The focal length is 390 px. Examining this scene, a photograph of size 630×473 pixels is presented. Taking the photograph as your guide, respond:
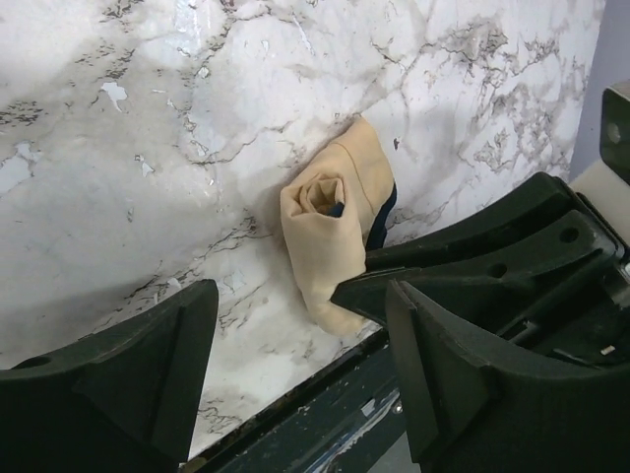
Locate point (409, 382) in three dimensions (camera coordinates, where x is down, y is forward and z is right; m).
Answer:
(0.041, 0.111, 0.027)

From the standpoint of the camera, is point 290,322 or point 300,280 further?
point 290,322

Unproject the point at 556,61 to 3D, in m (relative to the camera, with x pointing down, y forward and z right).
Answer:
(-0.199, 0.423, 0.265)

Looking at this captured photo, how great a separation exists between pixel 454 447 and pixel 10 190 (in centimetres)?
14.1

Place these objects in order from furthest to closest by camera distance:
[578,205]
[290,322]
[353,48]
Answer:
1. [290,322]
2. [353,48]
3. [578,205]

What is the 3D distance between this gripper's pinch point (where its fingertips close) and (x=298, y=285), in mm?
56

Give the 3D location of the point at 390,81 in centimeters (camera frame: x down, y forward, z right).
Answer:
(-9.6, 23.2, 4.3)

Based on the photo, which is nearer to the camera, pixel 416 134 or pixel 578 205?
pixel 578 205

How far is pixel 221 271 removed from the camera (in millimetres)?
182

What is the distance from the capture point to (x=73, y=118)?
0.125 m

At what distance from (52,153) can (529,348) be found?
216mm

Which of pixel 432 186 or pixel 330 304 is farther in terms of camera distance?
pixel 432 186

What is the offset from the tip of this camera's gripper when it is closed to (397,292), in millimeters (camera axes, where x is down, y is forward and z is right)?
(-2, -20, 33)

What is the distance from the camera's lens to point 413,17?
233mm

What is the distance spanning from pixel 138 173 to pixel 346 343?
0.183 m

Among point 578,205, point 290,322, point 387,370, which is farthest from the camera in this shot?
point 387,370

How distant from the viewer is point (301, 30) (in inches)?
7.02

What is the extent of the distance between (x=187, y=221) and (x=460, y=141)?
0.238 meters

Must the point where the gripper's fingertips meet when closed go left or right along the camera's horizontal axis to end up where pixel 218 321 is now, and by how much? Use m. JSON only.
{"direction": "left", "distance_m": 0.042}

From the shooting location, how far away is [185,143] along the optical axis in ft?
0.504

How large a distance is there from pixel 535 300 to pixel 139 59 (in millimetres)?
190

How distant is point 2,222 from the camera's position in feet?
0.389

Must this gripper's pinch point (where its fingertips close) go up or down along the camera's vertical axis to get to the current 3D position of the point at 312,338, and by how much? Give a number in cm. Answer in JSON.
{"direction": "down", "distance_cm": 4.2}

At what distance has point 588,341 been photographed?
0.610 ft

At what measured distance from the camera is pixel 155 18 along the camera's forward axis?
0.134m

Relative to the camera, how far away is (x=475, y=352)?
0.254 feet
